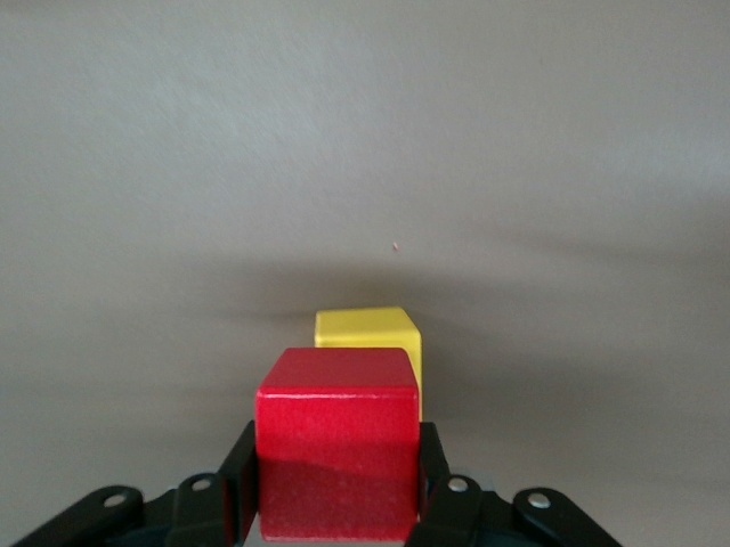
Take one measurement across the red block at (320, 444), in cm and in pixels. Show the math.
Physical span ~ 5.0 cm
Endpoints: (257, 444), (418, 444)
Apparent span = 418 - 257 = 161 px
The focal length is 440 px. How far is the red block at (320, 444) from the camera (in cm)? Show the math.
Distance from the camera = focal length * physical span / apparent span = 440 * 5.0 / 161 = 13.7 cm
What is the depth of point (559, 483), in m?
0.288
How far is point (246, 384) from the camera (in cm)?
25.5
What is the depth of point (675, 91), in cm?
24.8
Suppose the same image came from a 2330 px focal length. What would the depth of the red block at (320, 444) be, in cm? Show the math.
Distance from the camera = focal length * physical span / apparent span = 2330 * 5.0 / 161 = 72.4 cm
